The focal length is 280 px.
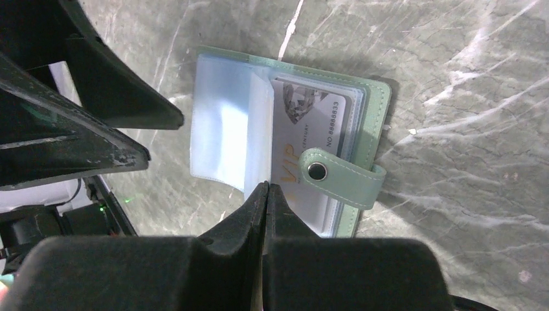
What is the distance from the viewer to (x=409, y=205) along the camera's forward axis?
0.464 feet

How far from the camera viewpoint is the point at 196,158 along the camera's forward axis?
25.4cm

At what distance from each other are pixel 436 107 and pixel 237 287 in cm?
11.5

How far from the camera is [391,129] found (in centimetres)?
14.0

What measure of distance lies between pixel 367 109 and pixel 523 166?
0.067m

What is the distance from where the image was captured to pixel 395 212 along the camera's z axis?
0.483 ft

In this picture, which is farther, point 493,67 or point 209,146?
point 209,146

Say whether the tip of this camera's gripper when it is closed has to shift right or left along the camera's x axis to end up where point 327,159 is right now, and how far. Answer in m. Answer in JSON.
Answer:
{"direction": "right", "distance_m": 0.031}

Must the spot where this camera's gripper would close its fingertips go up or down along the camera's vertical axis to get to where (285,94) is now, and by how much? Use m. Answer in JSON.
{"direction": "up", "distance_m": 0.054}

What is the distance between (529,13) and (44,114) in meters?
0.216

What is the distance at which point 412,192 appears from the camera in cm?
13.9

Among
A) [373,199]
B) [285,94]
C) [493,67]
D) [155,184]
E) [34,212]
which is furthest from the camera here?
[34,212]

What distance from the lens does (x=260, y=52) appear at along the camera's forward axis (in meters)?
0.187

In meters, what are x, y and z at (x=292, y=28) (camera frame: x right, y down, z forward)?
(0.008, -0.075, 0.167)

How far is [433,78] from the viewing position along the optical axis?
0.123 meters

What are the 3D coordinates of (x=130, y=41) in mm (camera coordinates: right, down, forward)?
(-169, -128, 317)

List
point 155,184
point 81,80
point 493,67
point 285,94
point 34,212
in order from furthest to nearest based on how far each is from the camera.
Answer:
point 34,212 > point 155,184 > point 81,80 > point 285,94 > point 493,67

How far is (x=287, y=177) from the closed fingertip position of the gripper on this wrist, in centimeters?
3.3

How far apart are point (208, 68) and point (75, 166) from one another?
0.384ft

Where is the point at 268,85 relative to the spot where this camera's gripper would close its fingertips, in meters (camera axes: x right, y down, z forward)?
(-0.001, -0.062, 0.029)

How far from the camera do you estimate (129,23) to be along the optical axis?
30.8 centimetres

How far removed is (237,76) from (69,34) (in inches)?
4.53

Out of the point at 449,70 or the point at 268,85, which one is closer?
the point at 449,70

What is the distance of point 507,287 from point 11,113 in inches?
9.72

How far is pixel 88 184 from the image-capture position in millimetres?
516

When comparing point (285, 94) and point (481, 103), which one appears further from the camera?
point (285, 94)

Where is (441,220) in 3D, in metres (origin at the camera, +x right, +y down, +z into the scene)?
(0.077, 0.032, 0.132)
